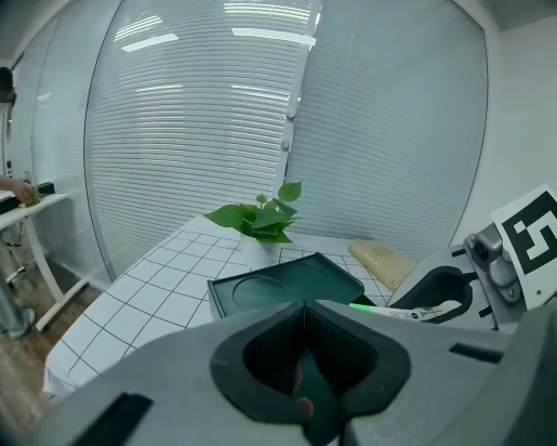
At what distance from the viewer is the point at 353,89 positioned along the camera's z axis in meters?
0.476

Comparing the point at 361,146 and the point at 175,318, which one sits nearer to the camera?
the point at 175,318

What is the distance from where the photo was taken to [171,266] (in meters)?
0.370

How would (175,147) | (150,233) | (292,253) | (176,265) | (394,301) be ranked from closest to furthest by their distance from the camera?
1. (394,301)
2. (176,265)
3. (292,253)
4. (175,147)
5. (150,233)

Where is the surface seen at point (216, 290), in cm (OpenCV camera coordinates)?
(-9.7, 10.4, 24.0)

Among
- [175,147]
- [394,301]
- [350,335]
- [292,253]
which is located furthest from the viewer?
[175,147]

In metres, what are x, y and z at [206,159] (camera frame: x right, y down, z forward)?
(-0.291, -0.249, 0.611)

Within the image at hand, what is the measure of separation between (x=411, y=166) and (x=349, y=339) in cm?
80.6

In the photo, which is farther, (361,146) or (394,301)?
(361,146)

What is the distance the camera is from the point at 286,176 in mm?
612

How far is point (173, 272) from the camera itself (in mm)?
354

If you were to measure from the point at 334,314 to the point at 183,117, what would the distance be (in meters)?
0.788

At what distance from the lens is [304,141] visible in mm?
562

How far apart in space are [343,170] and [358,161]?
0.073m

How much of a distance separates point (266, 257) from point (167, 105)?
73.0cm

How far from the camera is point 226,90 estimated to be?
513 mm

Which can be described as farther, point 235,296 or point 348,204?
point 348,204

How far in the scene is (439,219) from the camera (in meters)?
0.637

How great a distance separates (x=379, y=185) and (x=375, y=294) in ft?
1.513

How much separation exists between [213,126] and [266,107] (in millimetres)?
213

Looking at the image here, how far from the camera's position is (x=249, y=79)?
1.620 ft

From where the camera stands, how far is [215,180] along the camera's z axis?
0.637 m

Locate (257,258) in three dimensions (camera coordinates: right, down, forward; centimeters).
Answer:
(-5.0, 8.4, 38.7)
